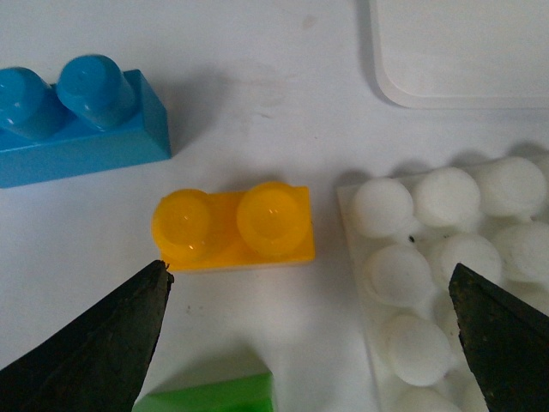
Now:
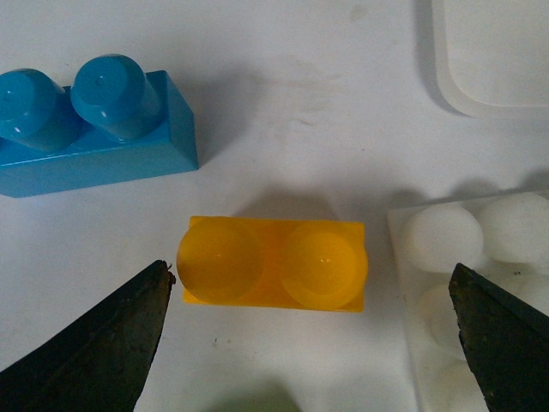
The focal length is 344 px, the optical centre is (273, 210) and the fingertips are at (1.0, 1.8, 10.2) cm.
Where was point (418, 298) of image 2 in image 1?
[364, 261]
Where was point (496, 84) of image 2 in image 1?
[423, 79]
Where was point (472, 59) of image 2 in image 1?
[401, 59]
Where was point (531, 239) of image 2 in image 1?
[452, 204]
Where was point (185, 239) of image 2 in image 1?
[157, 211]
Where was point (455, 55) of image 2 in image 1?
[388, 55]
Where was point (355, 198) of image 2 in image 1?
[309, 178]
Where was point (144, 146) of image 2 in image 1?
[121, 133]
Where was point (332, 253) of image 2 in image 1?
[279, 206]
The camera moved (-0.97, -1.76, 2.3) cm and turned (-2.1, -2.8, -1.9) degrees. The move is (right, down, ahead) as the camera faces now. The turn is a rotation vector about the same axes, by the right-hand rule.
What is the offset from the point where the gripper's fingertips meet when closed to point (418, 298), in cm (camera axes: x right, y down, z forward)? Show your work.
Match in image 1: (364, 261)
Lens distortion: small
Corrected for the turn = (364, 261) rotated by (2.1, 2.8, 1.9) degrees = (380, 252)
Parallax in y = 252 - 298 = -46 px
Pixels from centre = 252 - 210 = 42 px
Depth = (focal length * move down - pixels from centre * move ahead) / parallax = (344 * (-1.76) - 42 * 2.3) / (-46) = (-605.44 - 96.6) / (-46) = -702.04 / (-46) = 15.3 cm
Right of the camera = (x - centre x) * depth / focal length = (418 - 273) * 15.3 / 344 = 6.4 cm
Down from the camera = (y - centre y) * depth / focal length = (298 - 210) * 15.3 / 344 = 3.9 cm
From the fingertips = (right, down, depth) - fingertips = (6.4, 3.9, 15.3) - (1.0, 1.8, 10.2) = (5.4, 2.1, 5.1) cm
Between the fingers? no
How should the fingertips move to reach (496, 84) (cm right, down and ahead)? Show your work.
Match in image 1: (423, 79)
Lens distortion: small
Corrected for the turn = (423, 79) rotated by (2.1, 2.8, 1.9) degrees = (451, 67)
Parallax in x = 451 - 496 = -45 px
Pixels from centre = 451 - 273 = 178 px
Depth = (focal length * move right - pixels from centre * move ahead) / parallax = (344 * (-0.97) - 178 * 2.3) / (-45) = (-333.68 - 409.4) / (-45) = -743.08 / (-45) = 16.5 cm
Right of the camera = (x - centre x) * depth / focal length = (496 - 273) * 16.5 / 344 = 10.7 cm
Down from the camera = (y - centre y) * depth / focal length = (84 - 210) * 16.5 / 344 = -6.0 cm
From the fingertips = (right, down, depth) - fingertips = (10.7, -6.0, 16.5) - (1.0, 1.8, 10.2) = (9.7, -7.8, 6.3) cm
Between the fingers? no
